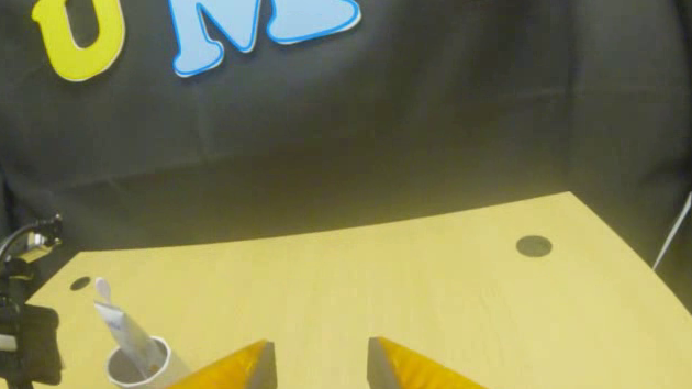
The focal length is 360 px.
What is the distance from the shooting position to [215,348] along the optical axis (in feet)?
1.11

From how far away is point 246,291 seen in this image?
1.461 feet

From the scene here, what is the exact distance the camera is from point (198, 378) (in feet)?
0.33

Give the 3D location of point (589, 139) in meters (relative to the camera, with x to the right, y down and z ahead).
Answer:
(0.409, -0.103, 0.481)

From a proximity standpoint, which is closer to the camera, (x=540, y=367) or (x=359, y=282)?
(x=540, y=367)

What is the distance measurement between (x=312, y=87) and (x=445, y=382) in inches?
19.73

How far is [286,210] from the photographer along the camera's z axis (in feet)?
2.06

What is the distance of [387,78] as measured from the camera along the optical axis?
49.6 cm

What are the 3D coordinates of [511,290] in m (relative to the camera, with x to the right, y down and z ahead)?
(0.187, 0.121, 0.352)

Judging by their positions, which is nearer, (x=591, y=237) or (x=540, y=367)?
(x=540, y=367)

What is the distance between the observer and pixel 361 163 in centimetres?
56.4

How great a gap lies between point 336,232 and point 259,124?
23.8cm

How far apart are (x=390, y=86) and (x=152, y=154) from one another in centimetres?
47.9

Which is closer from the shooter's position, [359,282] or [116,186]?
[359,282]

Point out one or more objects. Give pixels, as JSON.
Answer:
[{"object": "cup", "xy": [146, 369]}]

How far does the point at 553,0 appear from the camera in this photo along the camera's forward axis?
0.39 meters

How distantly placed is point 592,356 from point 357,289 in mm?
286

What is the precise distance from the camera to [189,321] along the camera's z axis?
1.289 ft
